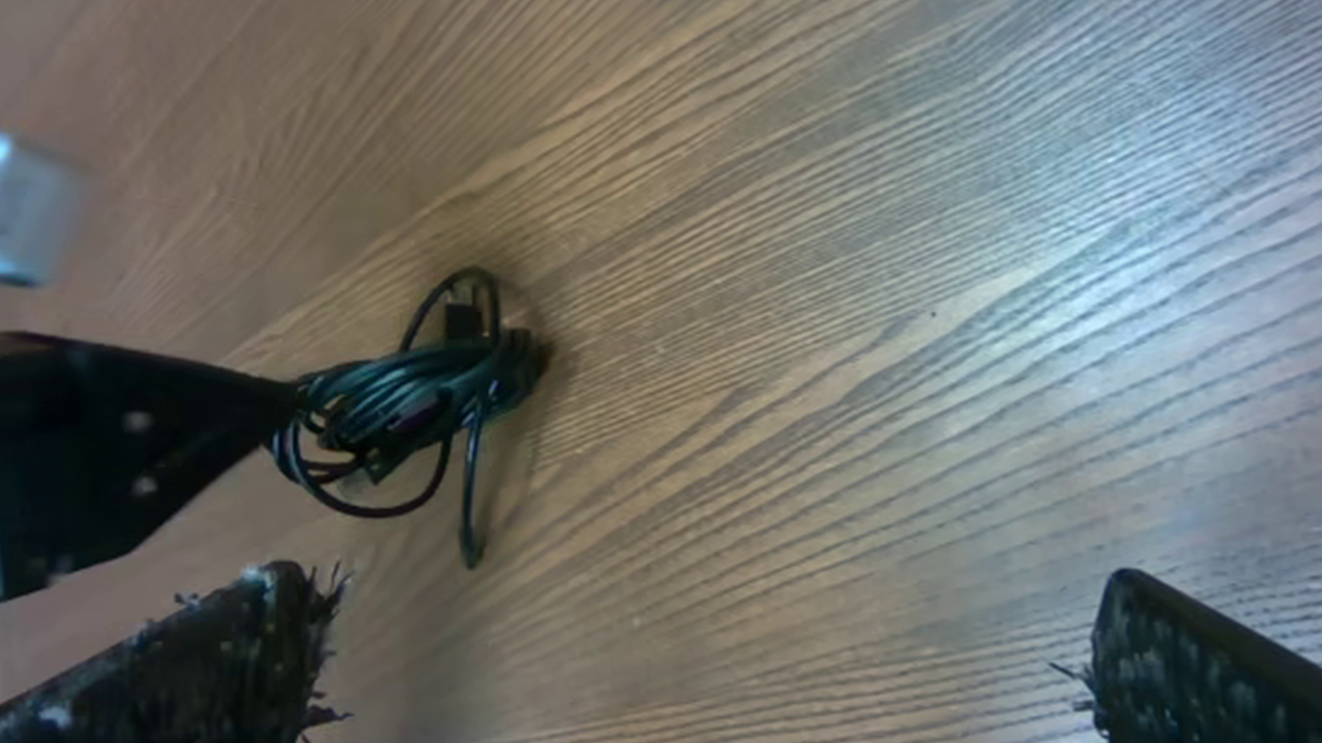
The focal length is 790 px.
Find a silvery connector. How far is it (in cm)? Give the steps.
Position in the image: (15, 187)
Opposite edges: (15, 139), (15, 281)
Span in pixels = 281 - 139 = 142 px
Actual span ≈ 4.2 cm
Distance from the camera = focal length * actual span / span in pixels = 790 * 4.2 / 142 = 23.4 cm
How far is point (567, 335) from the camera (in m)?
0.39
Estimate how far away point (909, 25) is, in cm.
30.3
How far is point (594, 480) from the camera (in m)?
0.38
